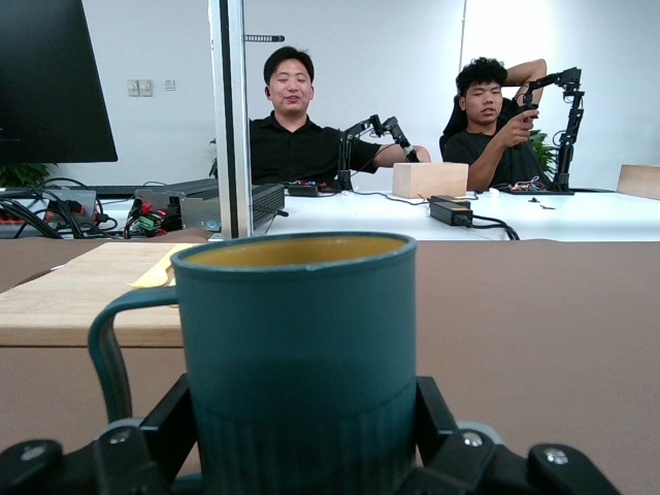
dark screen pixel ... [52, 81]
the spot at [173, 263] range from camera (cm) ... 11
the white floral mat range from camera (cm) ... not in the image
